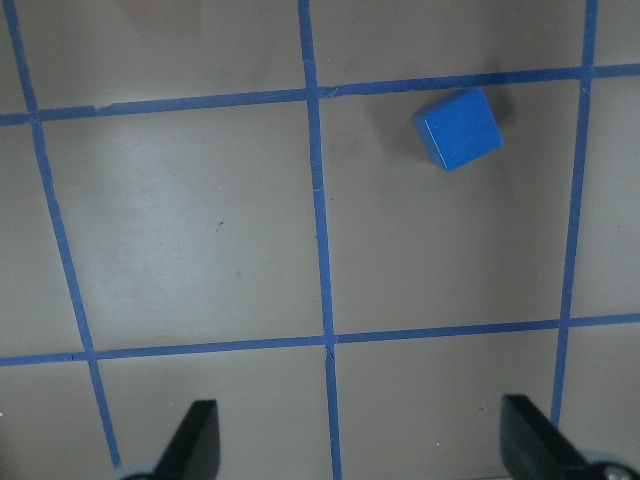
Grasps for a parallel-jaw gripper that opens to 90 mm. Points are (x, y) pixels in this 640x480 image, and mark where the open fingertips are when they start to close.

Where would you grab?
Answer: [[414, 148], [492, 108]]

